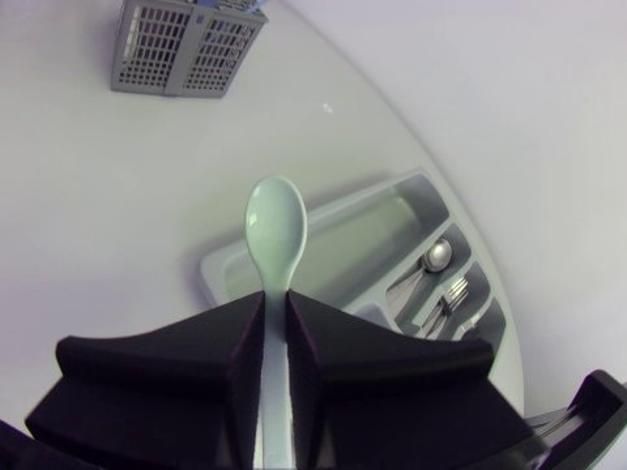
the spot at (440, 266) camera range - 0.39 m
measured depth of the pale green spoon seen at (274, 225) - 0.11 m
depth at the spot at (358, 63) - 0.67 m
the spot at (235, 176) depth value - 0.28 m
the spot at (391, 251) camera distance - 0.37 m
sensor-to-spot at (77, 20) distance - 0.24 m
